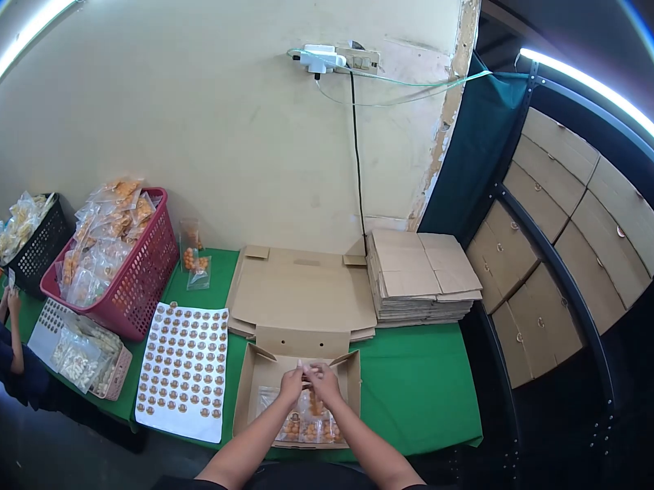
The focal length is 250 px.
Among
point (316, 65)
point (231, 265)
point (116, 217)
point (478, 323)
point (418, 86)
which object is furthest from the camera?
point (231, 265)

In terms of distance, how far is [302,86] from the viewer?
604 millimetres

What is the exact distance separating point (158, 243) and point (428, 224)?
3.349ft

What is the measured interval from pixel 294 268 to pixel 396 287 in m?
0.390

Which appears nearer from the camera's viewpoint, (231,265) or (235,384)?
(235,384)

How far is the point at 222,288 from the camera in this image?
881mm

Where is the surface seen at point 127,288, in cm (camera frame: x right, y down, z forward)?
(-59.1, 13.6, 56.6)

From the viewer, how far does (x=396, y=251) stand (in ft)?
2.924

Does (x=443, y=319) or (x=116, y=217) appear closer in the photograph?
(x=116, y=217)

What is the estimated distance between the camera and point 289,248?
1.016 meters

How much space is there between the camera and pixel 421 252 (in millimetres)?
901

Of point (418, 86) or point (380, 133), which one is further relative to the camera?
point (380, 133)

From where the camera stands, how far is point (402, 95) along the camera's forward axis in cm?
59.6

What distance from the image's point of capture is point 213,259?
0.962 m

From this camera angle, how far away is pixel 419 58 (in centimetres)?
51.5

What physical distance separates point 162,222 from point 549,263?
4.192 ft

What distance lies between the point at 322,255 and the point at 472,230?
634mm

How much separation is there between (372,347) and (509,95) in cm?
92.9

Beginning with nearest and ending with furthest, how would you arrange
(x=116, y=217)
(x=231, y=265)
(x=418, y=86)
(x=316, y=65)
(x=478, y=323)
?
(x=316, y=65)
(x=418, y=86)
(x=116, y=217)
(x=478, y=323)
(x=231, y=265)

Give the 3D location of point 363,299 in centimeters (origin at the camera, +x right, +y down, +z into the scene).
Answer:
(13.1, 19.5, 88.0)

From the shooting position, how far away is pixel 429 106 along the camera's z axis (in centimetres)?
61.8

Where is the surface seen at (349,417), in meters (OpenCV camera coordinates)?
(0.055, 0.376, 0.453)

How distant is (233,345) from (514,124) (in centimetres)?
116.1
